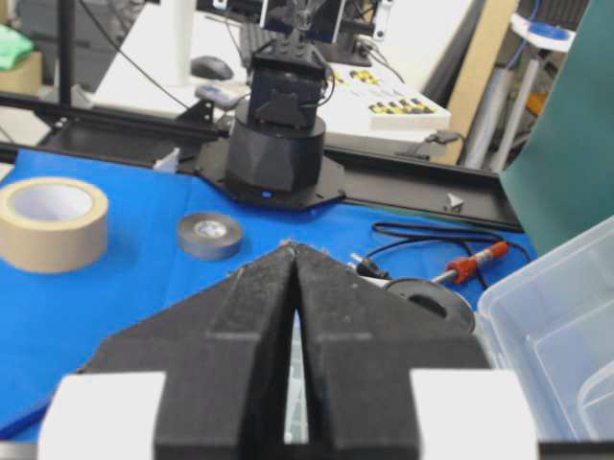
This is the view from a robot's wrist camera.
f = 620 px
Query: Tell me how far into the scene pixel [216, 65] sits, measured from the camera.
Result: About 1194 mm
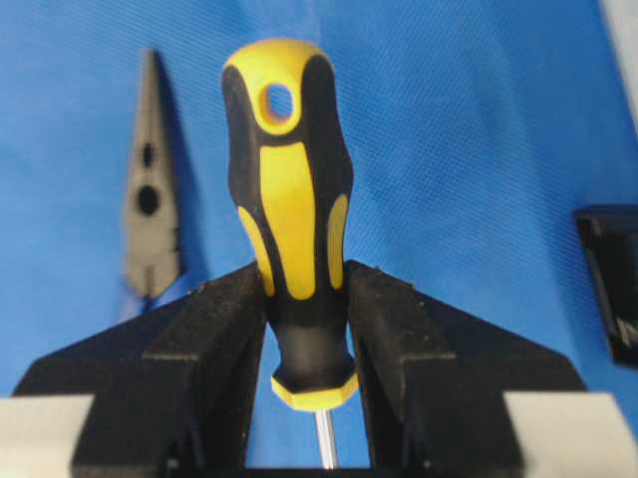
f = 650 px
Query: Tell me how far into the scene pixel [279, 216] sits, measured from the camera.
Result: About 120 mm
